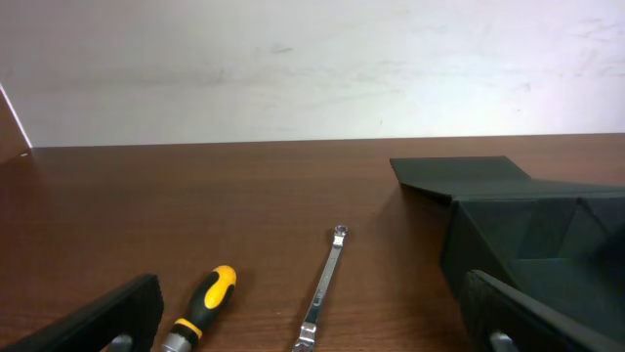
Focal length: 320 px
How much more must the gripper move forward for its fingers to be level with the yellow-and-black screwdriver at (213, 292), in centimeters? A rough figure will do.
13 cm.

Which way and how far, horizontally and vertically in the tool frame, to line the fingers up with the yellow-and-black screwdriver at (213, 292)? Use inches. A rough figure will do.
3 in left, then 5 in down.

